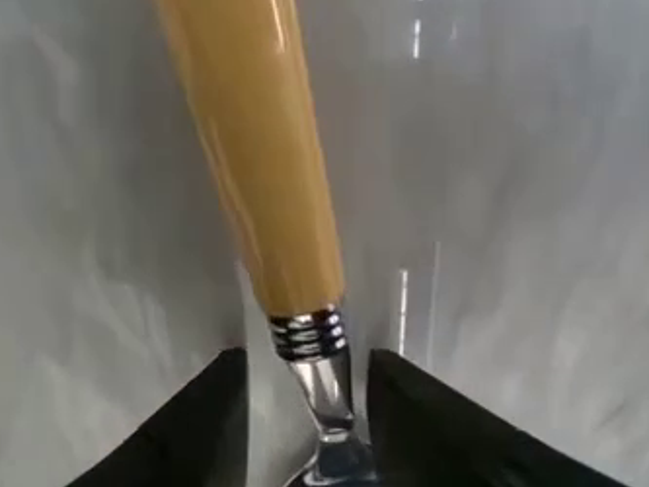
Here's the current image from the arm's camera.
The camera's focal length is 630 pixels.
**What depth would a depth sensor at the camera report for the spoon at pixel (295, 300)?**
9.6 cm

**Tell me the distance from the camera to pixel (267, 41).**
8.0 cm

**Is pixel (642, 277) nearer the camera than pixel (277, 76), or is it the reverse?**
pixel (277, 76)

